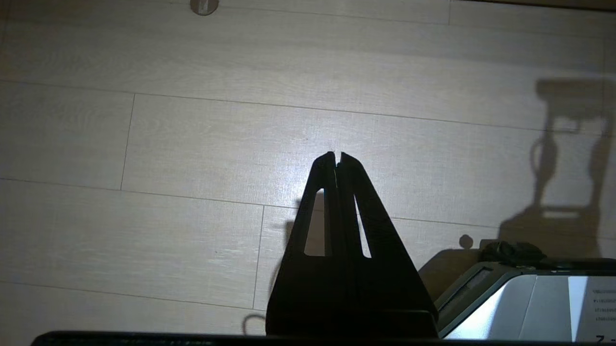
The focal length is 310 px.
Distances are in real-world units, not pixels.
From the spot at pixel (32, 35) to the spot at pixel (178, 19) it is 0.308 metres.
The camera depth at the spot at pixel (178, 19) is 0.637 metres.
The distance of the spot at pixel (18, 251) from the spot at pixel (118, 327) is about 0.253 metres.
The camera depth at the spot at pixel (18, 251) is 0.615 metres.
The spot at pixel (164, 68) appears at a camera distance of 0.631 metres.
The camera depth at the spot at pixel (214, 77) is 0.627 metres.
